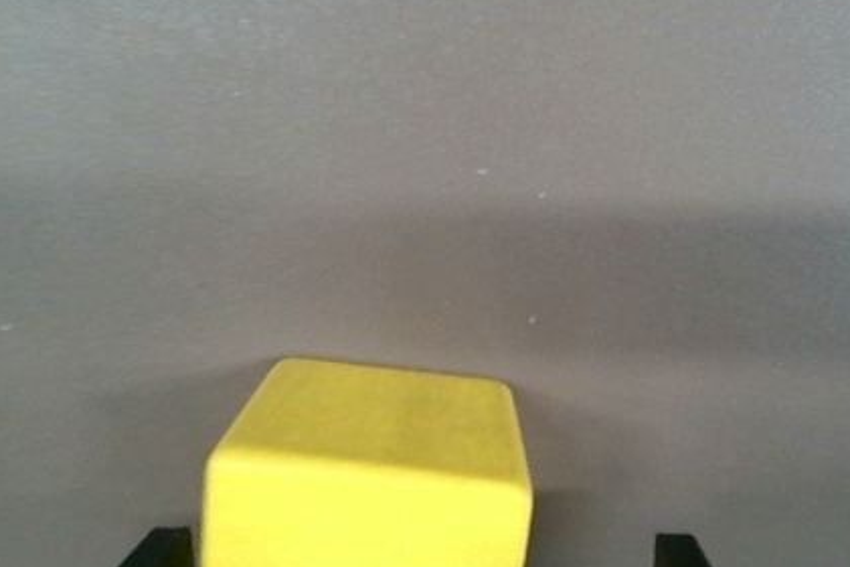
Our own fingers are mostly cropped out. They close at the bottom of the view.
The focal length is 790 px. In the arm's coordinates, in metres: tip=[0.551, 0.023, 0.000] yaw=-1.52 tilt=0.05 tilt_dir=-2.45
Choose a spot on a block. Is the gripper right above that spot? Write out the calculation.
Block: pixel (369, 531)
Spot straight below the gripper: (430, 553)
Offset right in the picture ≈ -0.008 m
Offset up in the picture ≈ 0.028 m
Picture right, in the arm's axes = (cos(yaw), sin(yaw)) = (cos(-1.52), sin(-1.52)) = (0.051, -0.999)
Picture up, in the arm's axes = (-sin(yaw), cos(yaw)) = (0.999, 0.051)
Move = offset right × picture right + offset up × picture up = -0.008 × (0.051, -0.999) + 0.028 × (0.999, 0.051) = (0.028, 0.009) m
New position = tip + move = (0.551, 0.023) + (0.028, 0.009) = (0.579, 0.032) m
Distance to move = √(0.028² + 0.009²) = 0.029 m
Lined up (within 0.02 m)? 0.029 ≥ 0.02, so no
